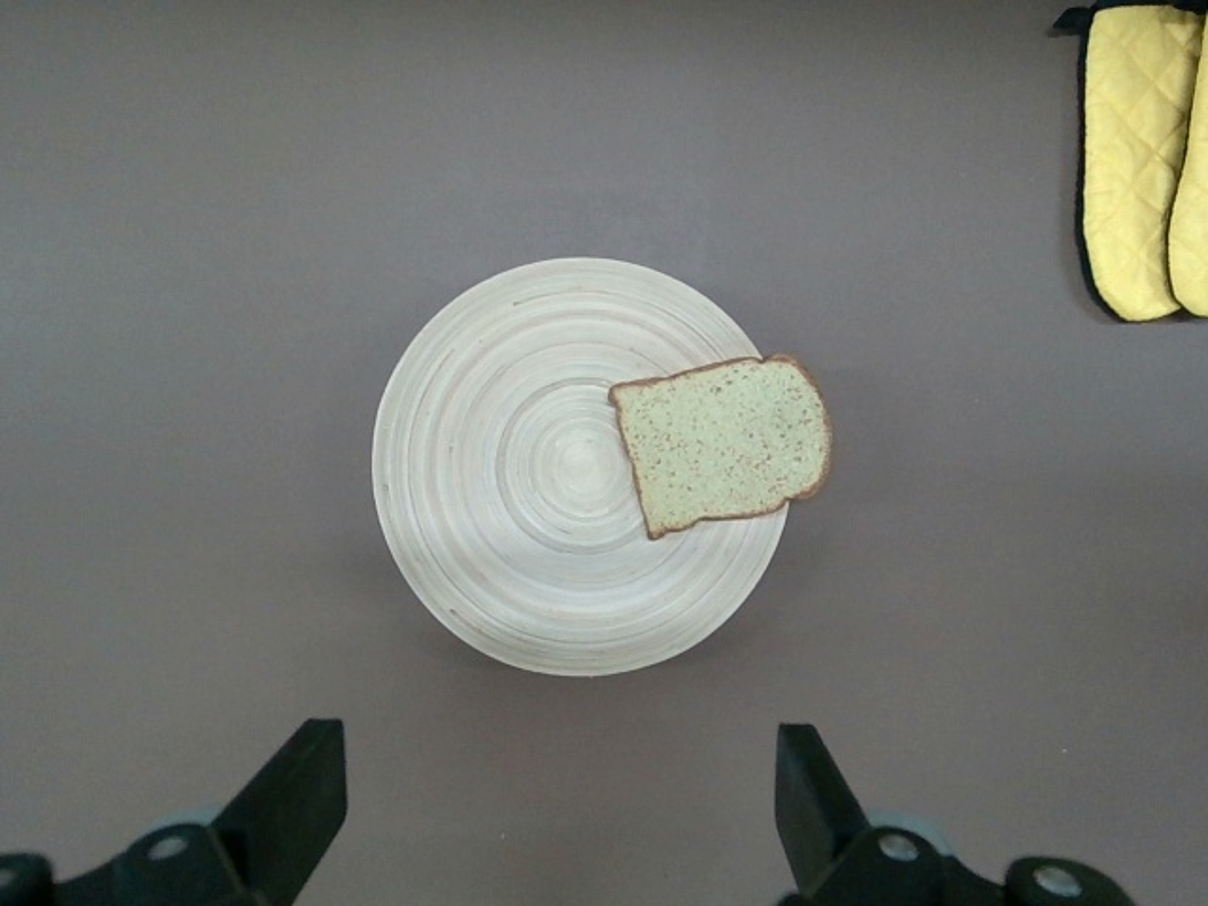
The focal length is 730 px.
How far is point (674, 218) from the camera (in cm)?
53.6
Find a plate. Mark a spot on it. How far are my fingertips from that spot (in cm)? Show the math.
Where the fingertips would meet: pixel (564, 737), depth: about 16.4 cm
Plate: pixel (510, 514), depth: about 54.6 cm
Ahead = object depth - fingertip depth = 54.6 - 16.4 = 38.2 cm
Right of the fingertips: about -6.4 cm
Down from the fingertips: about -2.3 cm
Distance = sqrt(ahead^2 + right^2 + down^2) = sqrt(38.2^2 + (-6.4)^2 + (-2.3)^2) = 38.8 cm
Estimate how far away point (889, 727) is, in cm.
57.8
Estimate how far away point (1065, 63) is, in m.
0.529
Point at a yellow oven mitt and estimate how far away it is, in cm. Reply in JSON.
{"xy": [1139, 46], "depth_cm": 51.8}
